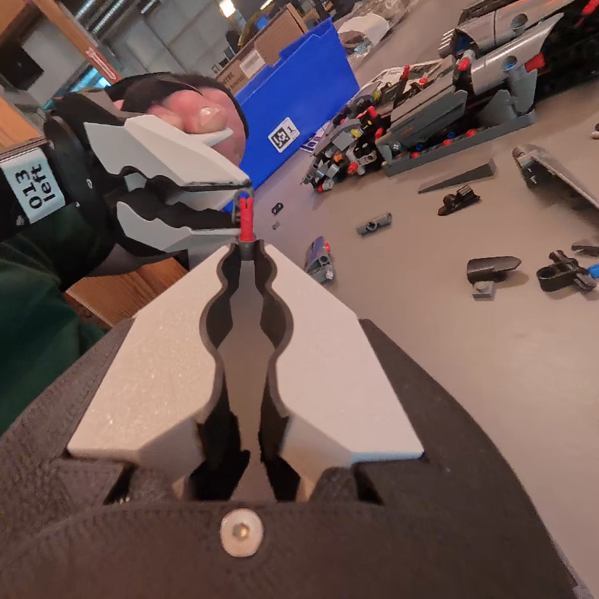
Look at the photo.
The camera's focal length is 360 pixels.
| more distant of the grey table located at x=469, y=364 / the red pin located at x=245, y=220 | The grey table. |
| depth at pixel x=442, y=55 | 272 mm. |
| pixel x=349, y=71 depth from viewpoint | 513 mm. |
